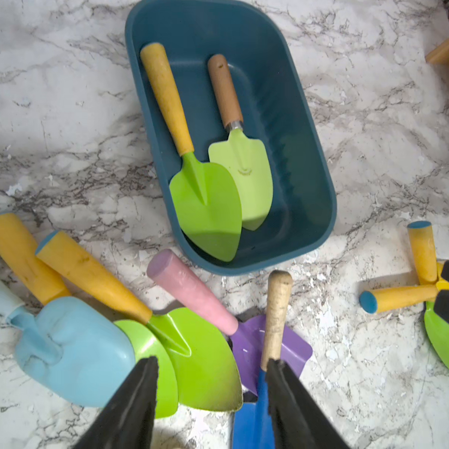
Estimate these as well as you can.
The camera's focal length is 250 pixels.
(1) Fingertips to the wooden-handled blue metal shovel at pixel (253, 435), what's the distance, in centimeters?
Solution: 20.0 centimeters
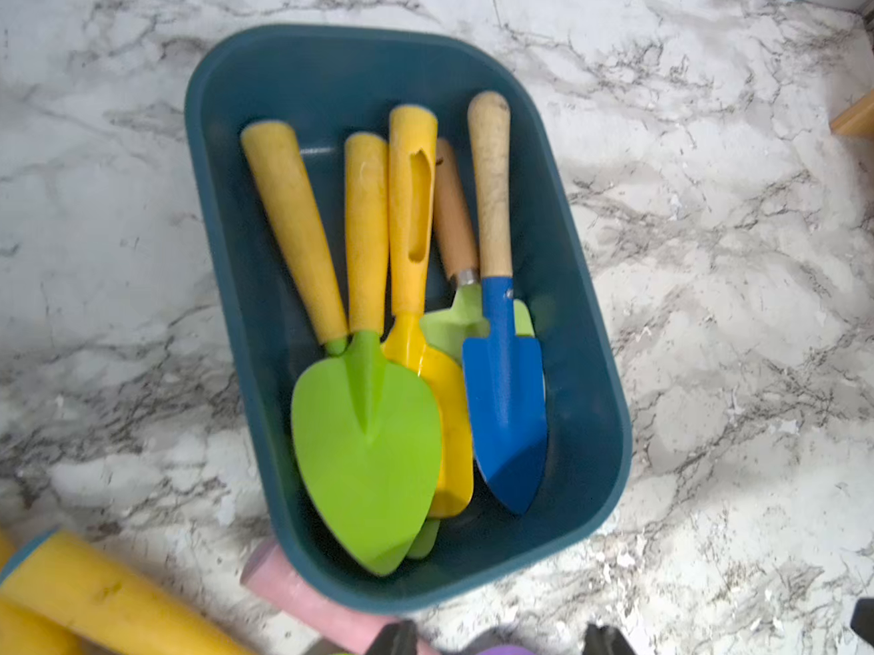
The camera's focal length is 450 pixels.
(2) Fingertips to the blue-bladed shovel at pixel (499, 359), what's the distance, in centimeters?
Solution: 16.6 centimeters
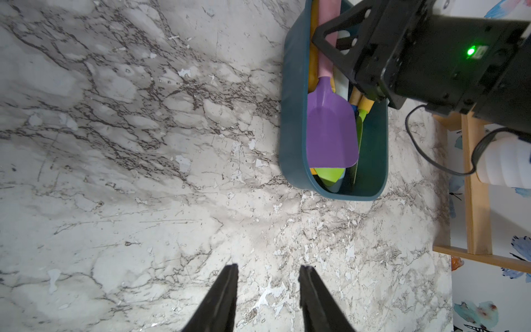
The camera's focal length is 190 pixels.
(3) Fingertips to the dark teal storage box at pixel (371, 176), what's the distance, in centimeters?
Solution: 24.3 centimeters
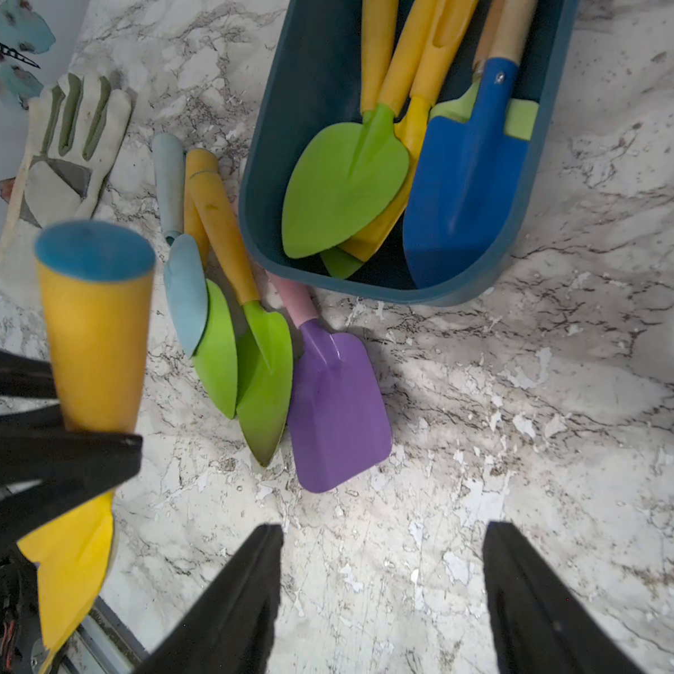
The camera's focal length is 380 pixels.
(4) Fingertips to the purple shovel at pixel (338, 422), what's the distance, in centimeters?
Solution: 14.9 centimeters
